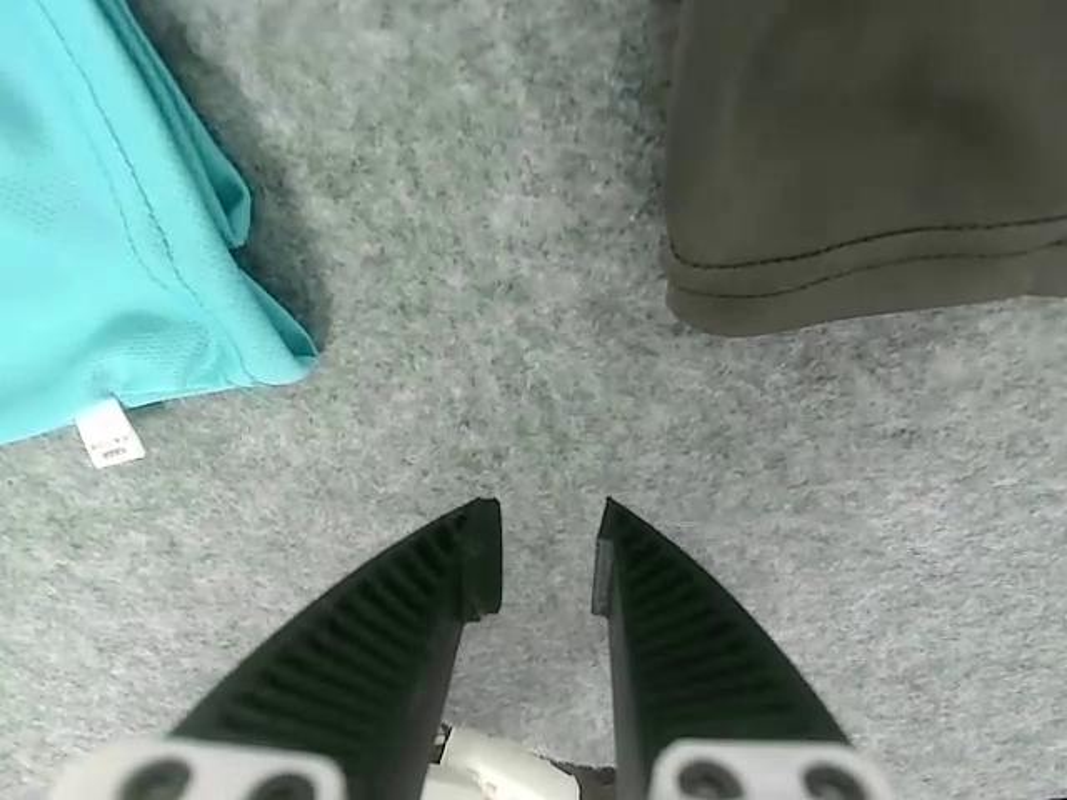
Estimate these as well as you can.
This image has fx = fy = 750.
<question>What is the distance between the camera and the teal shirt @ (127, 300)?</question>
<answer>Approx. 6.5 in</answer>
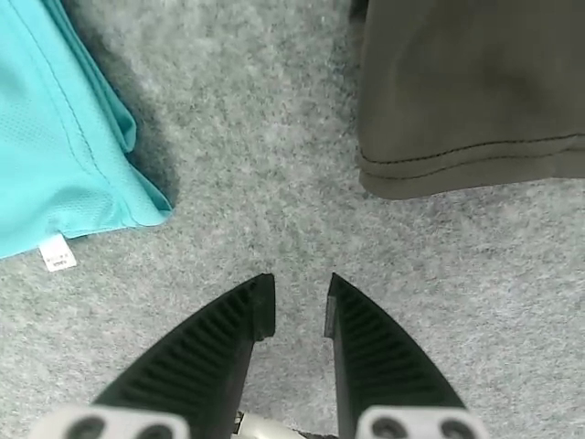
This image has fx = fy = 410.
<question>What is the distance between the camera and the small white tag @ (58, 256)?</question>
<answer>Approx. 7.2 in</answer>
